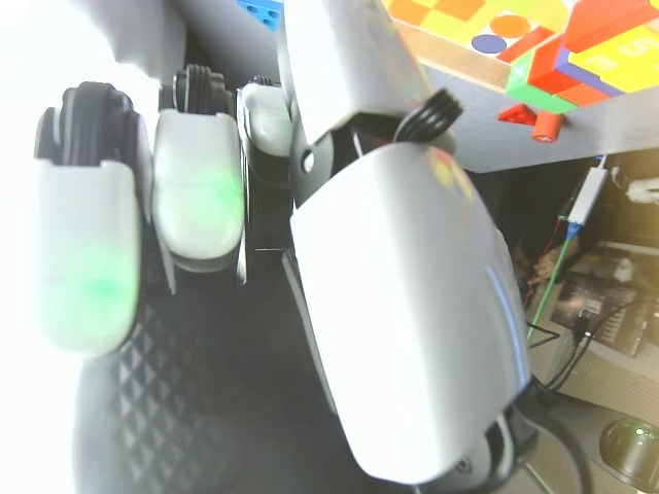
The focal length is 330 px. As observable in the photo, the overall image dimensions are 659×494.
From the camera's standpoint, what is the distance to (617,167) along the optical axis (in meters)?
0.869

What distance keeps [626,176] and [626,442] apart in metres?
0.759

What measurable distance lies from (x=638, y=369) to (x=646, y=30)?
1.882m

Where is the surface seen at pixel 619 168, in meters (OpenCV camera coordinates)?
(0.797, -0.269, 0.866)

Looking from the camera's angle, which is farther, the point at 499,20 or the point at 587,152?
the point at 587,152

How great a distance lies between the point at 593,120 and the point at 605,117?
1.6cm

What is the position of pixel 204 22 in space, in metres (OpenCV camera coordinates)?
(-0.152, -0.290, 0.376)

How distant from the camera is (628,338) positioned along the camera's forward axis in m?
1.491

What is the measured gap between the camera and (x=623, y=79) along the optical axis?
0.697 feet

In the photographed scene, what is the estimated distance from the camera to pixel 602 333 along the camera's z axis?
1.600 m

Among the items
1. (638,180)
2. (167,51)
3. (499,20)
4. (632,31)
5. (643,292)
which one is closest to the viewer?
(632,31)

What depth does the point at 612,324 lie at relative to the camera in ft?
5.126

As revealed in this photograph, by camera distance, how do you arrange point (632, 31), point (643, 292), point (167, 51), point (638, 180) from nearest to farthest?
point (632, 31) → point (167, 51) → point (638, 180) → point (643, 292)

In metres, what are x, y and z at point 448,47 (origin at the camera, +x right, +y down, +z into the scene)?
(0.105, -0.197, 0.288)

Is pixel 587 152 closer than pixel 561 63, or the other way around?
pixel 561 63

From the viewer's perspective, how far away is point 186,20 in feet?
1.239

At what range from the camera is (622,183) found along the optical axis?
0.870m

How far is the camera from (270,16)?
0.321m

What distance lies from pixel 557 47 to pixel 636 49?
69mm

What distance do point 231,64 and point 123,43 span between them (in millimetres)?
219

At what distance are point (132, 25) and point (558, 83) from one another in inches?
14.85

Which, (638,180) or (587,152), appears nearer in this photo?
(587,152)

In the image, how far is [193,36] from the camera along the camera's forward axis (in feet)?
1.368
